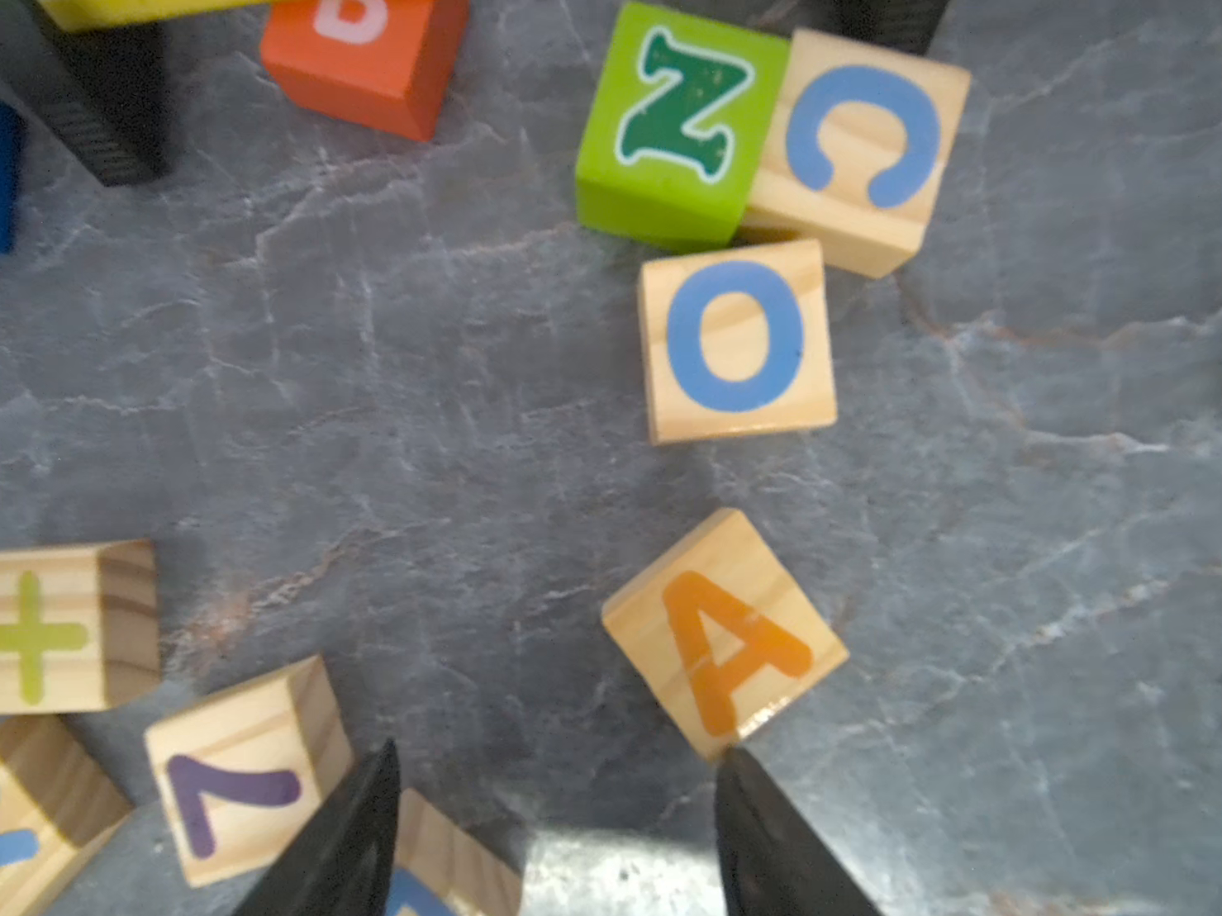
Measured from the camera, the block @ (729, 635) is 9.3 centimeters away.
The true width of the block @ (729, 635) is 3.0 centimeters.
